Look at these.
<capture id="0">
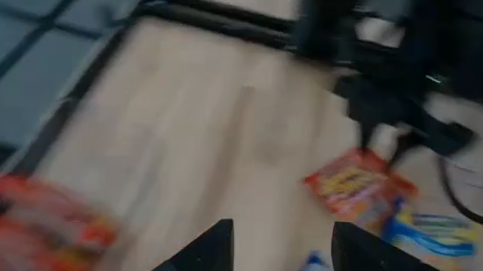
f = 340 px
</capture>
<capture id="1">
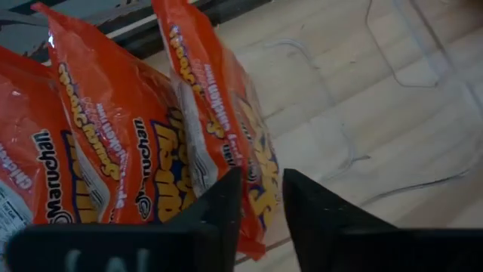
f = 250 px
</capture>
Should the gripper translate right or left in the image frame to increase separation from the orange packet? right
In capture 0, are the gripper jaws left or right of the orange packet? left
